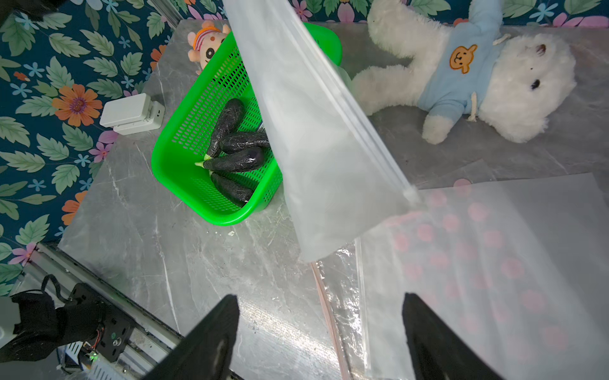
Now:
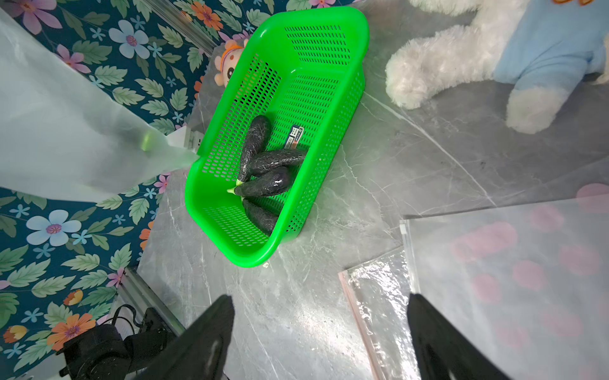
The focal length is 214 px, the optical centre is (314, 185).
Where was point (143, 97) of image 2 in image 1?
[88, 51]
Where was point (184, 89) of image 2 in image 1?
[138, 54]
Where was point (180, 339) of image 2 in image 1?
on the gripper
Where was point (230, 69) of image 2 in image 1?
[210, 50]
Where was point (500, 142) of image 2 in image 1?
[418, 149]
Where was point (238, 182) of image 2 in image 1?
[206, 157]
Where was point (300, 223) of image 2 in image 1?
[270, 196]
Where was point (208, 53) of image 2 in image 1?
[172, 23]
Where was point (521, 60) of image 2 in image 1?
[433, 97]
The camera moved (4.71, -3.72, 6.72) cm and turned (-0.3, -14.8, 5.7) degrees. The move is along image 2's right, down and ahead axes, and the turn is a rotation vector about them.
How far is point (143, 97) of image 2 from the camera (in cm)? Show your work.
Match in image 1: (88, 51)
Lens distortion: small, but non-square pixels can throw off triangulation
Depth by eye: about 64.6 cm
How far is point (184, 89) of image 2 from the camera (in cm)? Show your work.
Match in image 1: (138, 54)
Lens distortion: small, but non-square pixels can throw off triangulation
Depth by eye: about 72.9 cm
